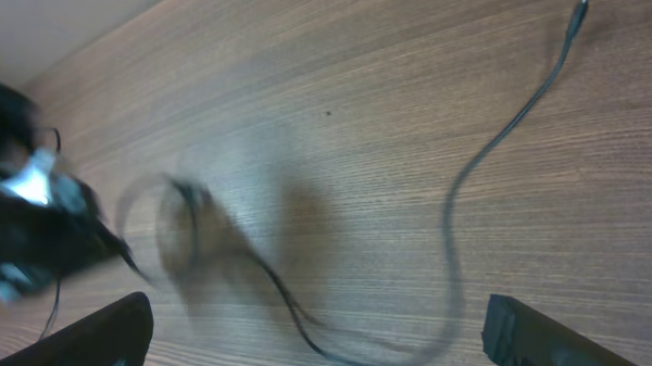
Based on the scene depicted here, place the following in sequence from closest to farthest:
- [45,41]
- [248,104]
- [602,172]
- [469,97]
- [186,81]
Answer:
[602,172] → [469,97] → [248,104] → [186,81] → [45,41]

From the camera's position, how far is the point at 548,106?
0.250 m

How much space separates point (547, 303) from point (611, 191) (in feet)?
0.266

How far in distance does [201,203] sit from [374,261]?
0.719ft

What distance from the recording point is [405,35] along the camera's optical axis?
32.2 cm

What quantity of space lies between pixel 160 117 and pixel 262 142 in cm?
20.1

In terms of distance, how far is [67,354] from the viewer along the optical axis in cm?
6.4

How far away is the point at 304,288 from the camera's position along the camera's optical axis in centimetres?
31.0

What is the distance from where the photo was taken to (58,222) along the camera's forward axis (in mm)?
290

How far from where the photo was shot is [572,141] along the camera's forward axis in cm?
23.7

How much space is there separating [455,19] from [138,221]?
1.413 feet

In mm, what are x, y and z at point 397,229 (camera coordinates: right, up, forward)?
(57, -37, 282)

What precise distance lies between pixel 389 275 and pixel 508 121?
14.7 centimetres

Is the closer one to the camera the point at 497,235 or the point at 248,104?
the point at 497,235

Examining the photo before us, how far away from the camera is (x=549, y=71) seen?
0.255 meters

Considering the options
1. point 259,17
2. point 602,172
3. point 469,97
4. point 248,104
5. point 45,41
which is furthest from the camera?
point 45,41

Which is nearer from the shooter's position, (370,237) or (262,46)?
(370,237)

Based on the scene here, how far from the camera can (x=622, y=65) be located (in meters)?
0.233

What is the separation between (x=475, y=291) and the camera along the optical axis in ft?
0.802

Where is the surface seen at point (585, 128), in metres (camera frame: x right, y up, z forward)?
(0.174, 0.036, 0.235)

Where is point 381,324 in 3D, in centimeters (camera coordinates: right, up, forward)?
(4.3, -10.9, 27.0)

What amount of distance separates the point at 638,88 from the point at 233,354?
38.0cm

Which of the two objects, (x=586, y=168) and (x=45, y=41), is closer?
(x=586, y=168)
